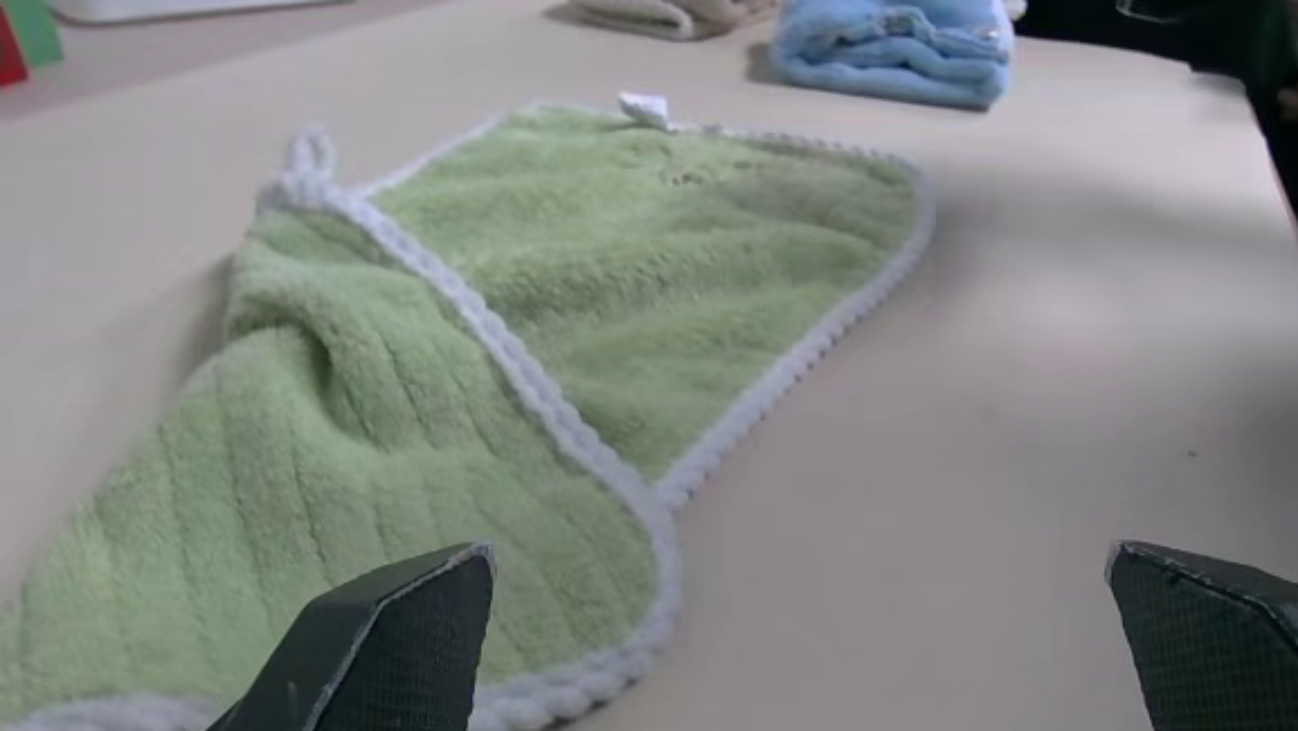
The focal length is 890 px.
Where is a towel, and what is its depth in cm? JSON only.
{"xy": [912, 37], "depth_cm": 54.6}
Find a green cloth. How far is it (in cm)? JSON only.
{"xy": [352, 437], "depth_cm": 20.4}
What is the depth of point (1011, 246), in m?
0.366
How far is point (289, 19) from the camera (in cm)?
60.1
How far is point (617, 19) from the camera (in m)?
0.631
